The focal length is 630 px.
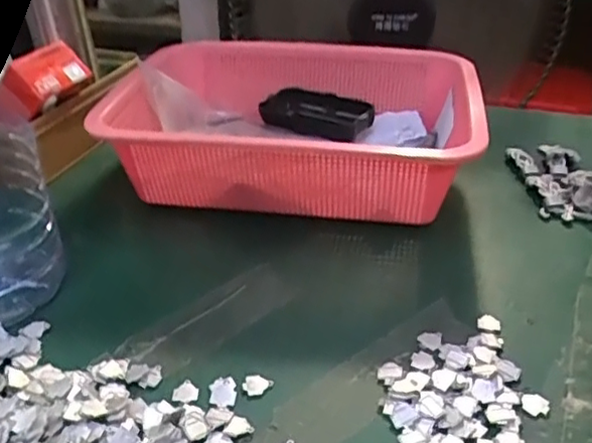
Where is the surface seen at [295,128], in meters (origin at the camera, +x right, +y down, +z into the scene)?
(0.000, -0.085, 0.571)

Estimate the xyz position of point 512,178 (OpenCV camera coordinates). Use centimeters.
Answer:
(19.2, -3.8, 55.7)

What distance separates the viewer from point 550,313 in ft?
1.342

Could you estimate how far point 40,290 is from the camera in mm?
432

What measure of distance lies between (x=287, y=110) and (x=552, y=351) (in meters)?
0.341

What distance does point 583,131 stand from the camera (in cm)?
65.6

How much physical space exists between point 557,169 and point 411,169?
0.194 meters

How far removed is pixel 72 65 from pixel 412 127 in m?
0.301

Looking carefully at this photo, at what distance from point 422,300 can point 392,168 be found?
92 millimetres

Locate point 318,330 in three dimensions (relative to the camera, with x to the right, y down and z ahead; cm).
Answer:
(1.4, 6.9, 39.8)

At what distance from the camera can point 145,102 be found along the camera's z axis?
20.69 inches

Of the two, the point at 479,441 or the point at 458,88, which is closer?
the point at 479,441

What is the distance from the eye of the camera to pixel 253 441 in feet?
1.076

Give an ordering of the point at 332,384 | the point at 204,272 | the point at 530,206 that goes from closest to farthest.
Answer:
the point at 332,384, the point at 204,272, the point at 530,206

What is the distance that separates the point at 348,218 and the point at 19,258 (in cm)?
24.1

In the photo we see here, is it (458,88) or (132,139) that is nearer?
(132,139)

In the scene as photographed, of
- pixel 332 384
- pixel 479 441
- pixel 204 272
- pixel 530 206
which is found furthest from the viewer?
pixel 530 206

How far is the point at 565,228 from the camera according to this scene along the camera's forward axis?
49.4 centimetres

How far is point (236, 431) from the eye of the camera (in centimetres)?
33.1

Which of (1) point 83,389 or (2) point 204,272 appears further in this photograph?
(2) point 204,272

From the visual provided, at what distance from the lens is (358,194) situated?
46.3 centimetres

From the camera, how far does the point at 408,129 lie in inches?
22.32

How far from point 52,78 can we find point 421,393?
384 millimetres
